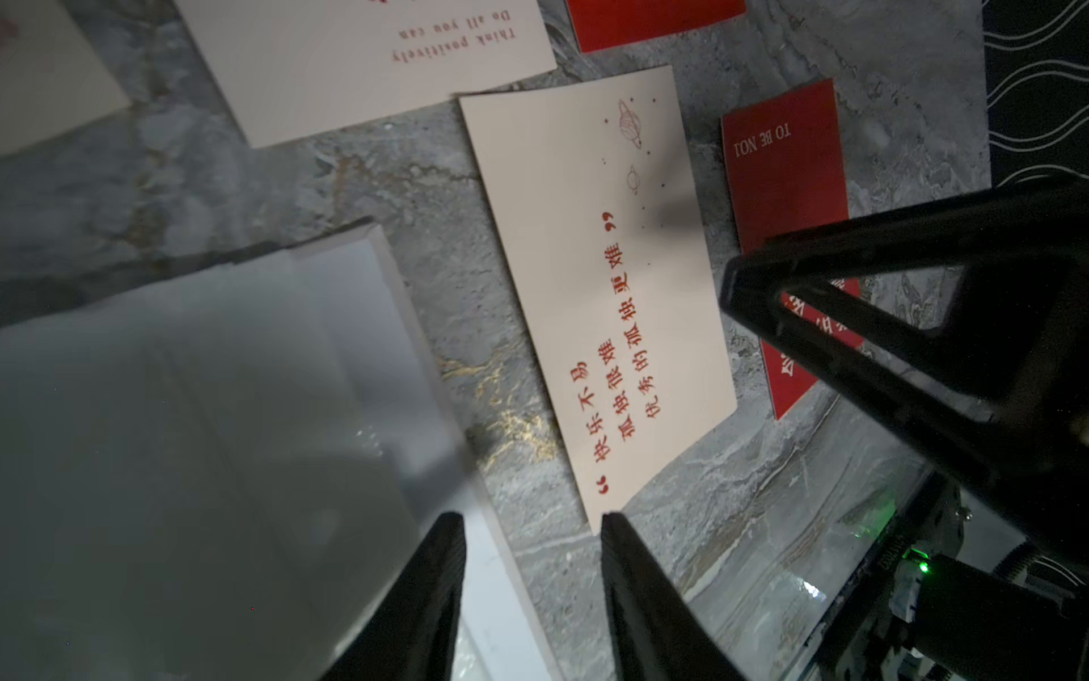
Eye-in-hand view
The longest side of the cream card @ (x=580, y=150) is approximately 0.141 m.
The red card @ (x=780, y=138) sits 0.187 m from the camera.
